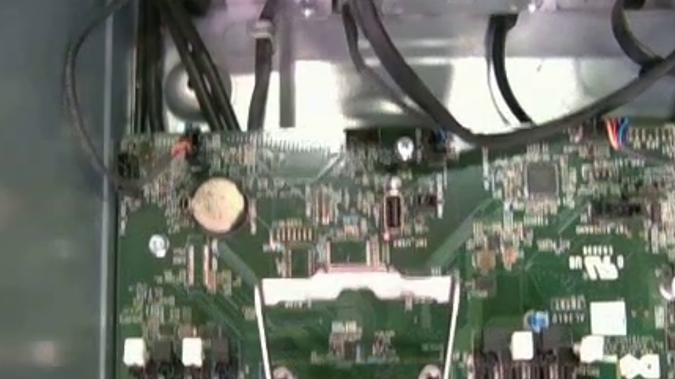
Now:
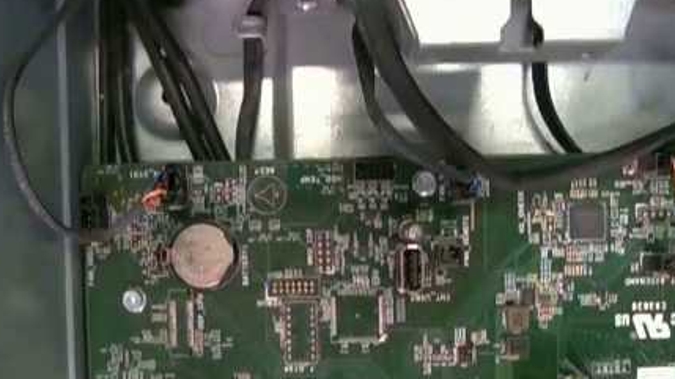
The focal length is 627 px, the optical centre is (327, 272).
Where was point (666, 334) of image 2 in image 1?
[614, 275]
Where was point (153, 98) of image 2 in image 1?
[180, 86]
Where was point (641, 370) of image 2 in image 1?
[593, 305]
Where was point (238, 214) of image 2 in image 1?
[248, 173]
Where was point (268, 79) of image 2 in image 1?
[275, 72]
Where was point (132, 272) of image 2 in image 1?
[158, 222]
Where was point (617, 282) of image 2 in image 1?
[569, 230]
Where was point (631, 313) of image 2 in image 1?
[583, 256]
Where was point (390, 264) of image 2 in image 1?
[376, 215]
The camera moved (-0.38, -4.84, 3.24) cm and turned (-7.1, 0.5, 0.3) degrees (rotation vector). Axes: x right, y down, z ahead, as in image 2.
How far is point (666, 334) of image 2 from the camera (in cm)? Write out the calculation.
Same point in image 1: (614, 275)
Lens distortion: small
Without the rotation = (614, 275) rotated by (7.1, -0.5, -0.3) degrees = (609, 196)
Parallax in y = 196 - 334 = -138 px
Pixels from centre = 196 - 272 = -76 px
Depth = (focal length × move down - pixels from centre × move ahead) / parallax = (627 × (-4.84) - (-76) × 3.24) / (-138) = (-3034.68 - (-246.24)) / (-138) = -2788.44 / (-138) = 20.2 cm
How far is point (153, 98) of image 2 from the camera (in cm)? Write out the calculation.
Same point in image 1: (180, 86)
Lens distortion: small
Without the rotation = (180, 86) rotated by (7.1, -0.5, -0.3) degrees = (166, -2)
Parallax in y = -2 - 98 = -100 px
Pixels from centre = -2 - 272 = -274 px
Depth = (focal length × move down - pixels from centre × move ahead) / parallax = (627 × (-4.84) - (-274) × 3.24) / (-100) = (-3034.68 - (-887.76)) / (-100) = -2146.92 / (-100) = 21.5 cm
